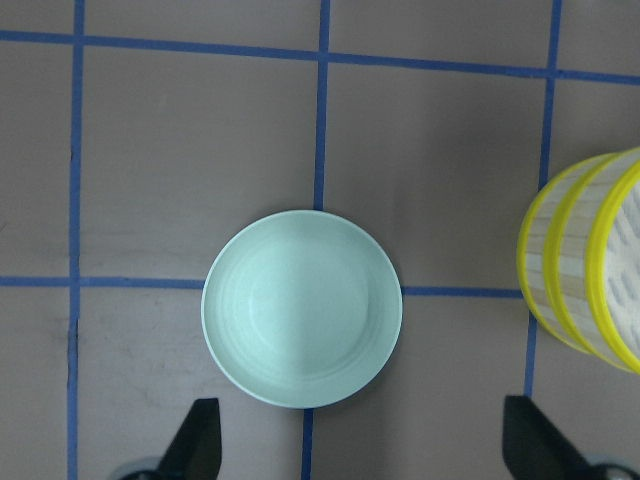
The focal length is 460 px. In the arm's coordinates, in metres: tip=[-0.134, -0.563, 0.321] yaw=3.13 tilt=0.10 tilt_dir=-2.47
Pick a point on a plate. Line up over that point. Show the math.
Plate: pixel (303, 297)
Going straight down, the gripper lands at: (310, 284)
Offset right in the picture ≈ -0.008 m
Offset up in the picture ≈ -0.014 m
Picture right, in the arm's axes = (cos(yaw), sin(yaw)) = (cos(3.13), sin(3.13)) = (-1.000, 0.012)
Picture up, in the arm's axes = (-sin(yaw), cos(yaw)) = (-0.012, -1.000)
Move = offset right · picture right + offset up · picture up = -0.008 · (-1.000, 0.012) + (-0.014) · (-0.012, -1.000) = (0.008, 0.014) m
Goal = tip + move = (-0.134, -0.563) + (0.008, 0.014) = (-0.126, -0.549) m
Distance to move = √(0.008² + 0.014²) = 0.016 m
Already lined up (within 0.02 m)? 0.016 < 0.02, so yes
